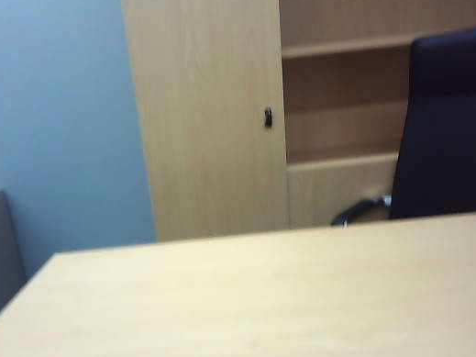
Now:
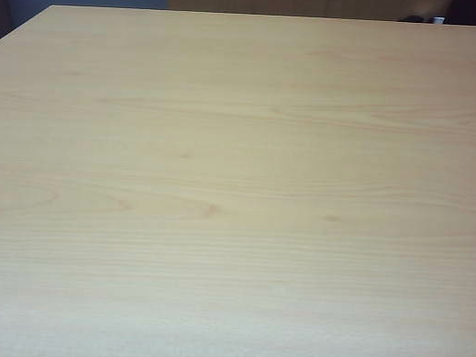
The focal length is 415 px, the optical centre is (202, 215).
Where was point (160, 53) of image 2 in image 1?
[148, 296]
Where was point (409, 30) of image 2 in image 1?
[355, 236]
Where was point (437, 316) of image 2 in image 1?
out of view
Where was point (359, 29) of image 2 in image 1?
[313, 242]
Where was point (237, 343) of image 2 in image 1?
out of view
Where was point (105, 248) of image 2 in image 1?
out of view
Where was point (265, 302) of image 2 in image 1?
out of view
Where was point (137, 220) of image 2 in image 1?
out of view
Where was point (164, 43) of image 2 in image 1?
[151, 283]
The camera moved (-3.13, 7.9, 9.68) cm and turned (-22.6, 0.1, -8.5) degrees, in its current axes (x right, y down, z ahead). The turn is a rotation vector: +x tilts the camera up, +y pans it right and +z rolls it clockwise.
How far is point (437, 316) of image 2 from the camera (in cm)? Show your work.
In image 1: out of view, so can't triangulate
Depth ~ 25.7 cm
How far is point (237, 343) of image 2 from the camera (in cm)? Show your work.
In image 1: out of view, so can't triangulate
Depth ~ 23.9 cm
